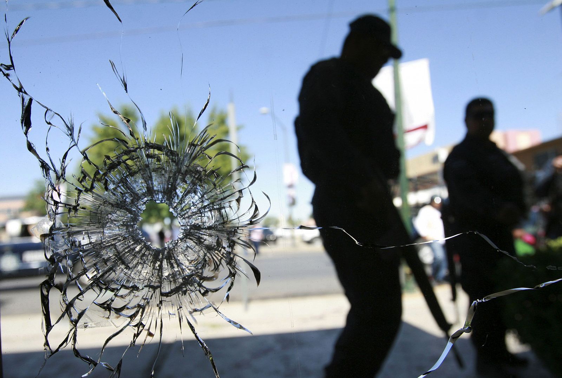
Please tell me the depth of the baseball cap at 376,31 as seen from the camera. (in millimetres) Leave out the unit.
2048
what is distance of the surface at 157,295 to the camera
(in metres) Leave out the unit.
2.146
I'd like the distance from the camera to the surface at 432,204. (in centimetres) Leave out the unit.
211.1
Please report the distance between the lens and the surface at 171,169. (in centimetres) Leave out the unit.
213.8
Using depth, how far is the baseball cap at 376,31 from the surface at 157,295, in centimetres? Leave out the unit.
146.7
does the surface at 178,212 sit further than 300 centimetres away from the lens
no
